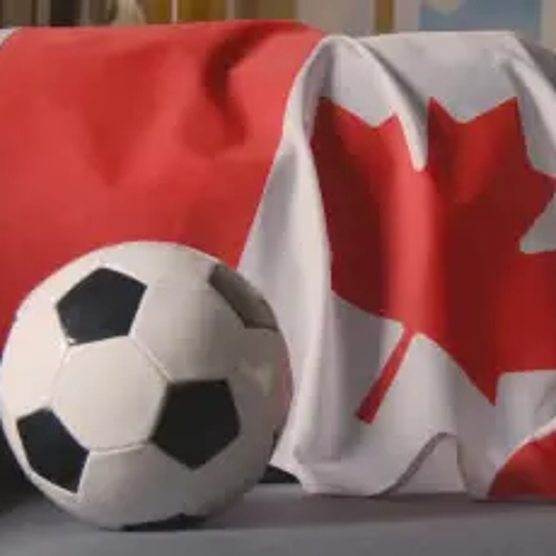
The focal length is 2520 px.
camera range to the soccer ball	188 centimetres
distant one of point [448, 47], point [90, 448]	point [448, 47]
point [436, 317] distance from lens	219 centimetres
point [545, 460] camera depth	216 centimetres
